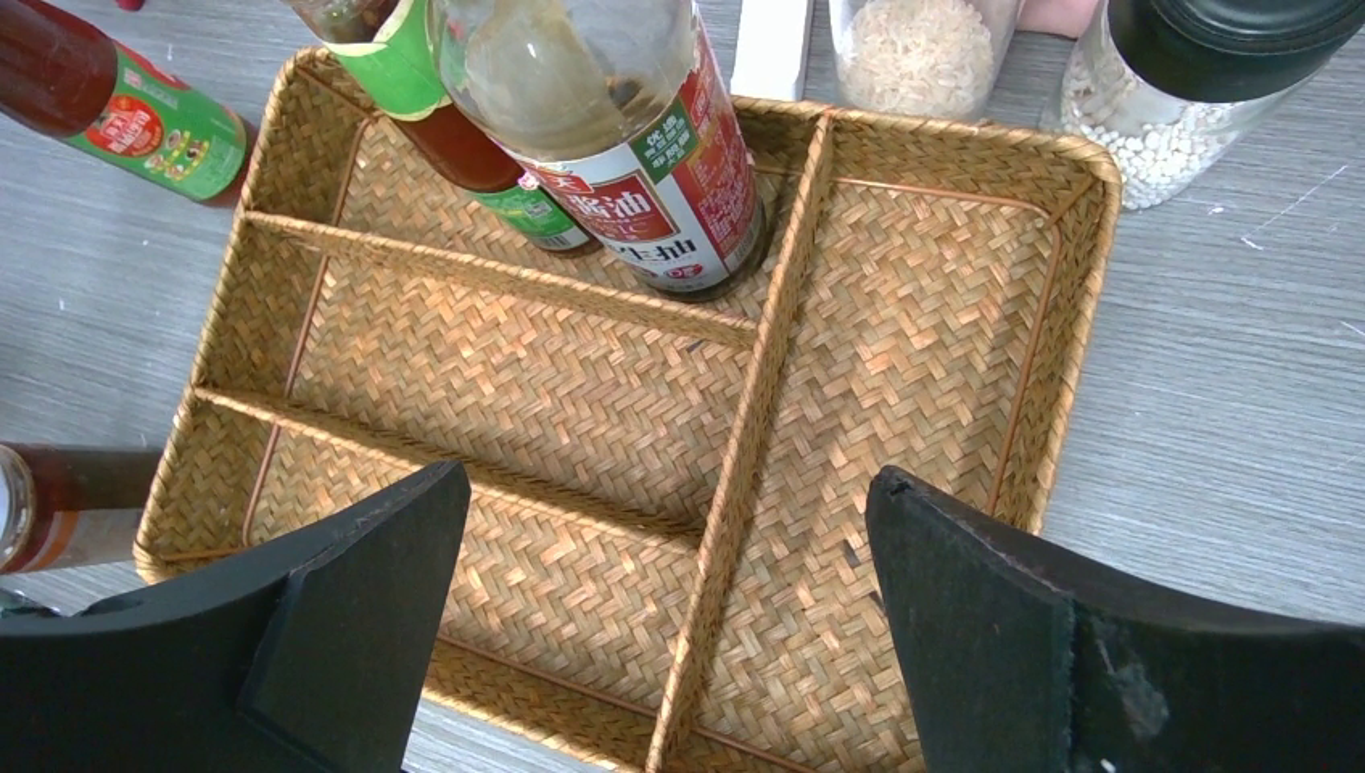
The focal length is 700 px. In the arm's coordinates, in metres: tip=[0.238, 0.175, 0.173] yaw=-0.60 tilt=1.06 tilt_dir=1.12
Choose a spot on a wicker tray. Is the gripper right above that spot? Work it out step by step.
Wicker tray: at (670, 434)
Going straight down, the gripper lands at: (744, 492)
Error right in the image ≈ -0.040 m
Error up in the image ≈ 0.027 m
Image right, in the arm's axes = (cos(yaw), sin(yaw)) = (cos(-0.60), sin(-0.60)) = (0.825, -0.565)
Image up, in the arm's axes = (-sin(yaw), cos(yaw)) = (0.565, 0.825)
Move = error right × image right + error up × image up = -0.040 × (0.825, -0.565) + 0.027 × (0.565, 0.825) = (-0.018, 0.045) m
Goal = tip + move = (0.238, 0.175) + (-0.018, 0.045) = (0.220, 0.220) m
Distance to move = √((-0.018)² + 0.045²) = 0.048 m
Lined up (within 0.02 m)? 0.048 ≥ 0.02, so no
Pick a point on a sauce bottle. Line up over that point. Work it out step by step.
Sauce bottle: at (87, 92)
Going straight down, the gripper lands at: (744, 492)
Error right in the image ≈ -0.277 m
Error up in the image ≈ 0.173 m
Image right, in the arm's axes = (cos(yaw), sin(yaw)) = (cos(-0.60), sin(-0.60)) = (0.825, -0.565)
Image up, in the arm's axes = (-sin(yaw), cos(yaw)) = (0.565, 0.825)
Move = error right × image right + error up × image up = -0.277 × (0.825, -0.565) + 0.173 × (0.565, 0.825) = (-0.131, 0.299) m
Goal = tip + move = (0.238, 0.175) + (-0.131, 0.299) = (0.107, 0.474) m
Distance to move = √((-0.131)² + 0.299²) = 0.326 m
Already lined up (within 0.02 m)? 0.326 ≥ 0.02, so no
